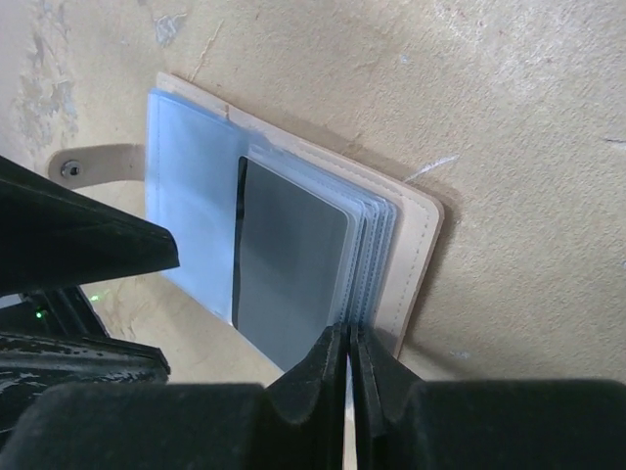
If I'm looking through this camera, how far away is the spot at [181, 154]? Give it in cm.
It's about 20.4 centimeters away.
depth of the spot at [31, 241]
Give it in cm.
15.9 centimeters.
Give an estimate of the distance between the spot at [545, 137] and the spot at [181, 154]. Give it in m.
Around 0.157 meters.
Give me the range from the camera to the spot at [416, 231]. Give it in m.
Around 0.131 meters.
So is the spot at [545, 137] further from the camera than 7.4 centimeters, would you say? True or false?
true
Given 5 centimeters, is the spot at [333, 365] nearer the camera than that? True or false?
false
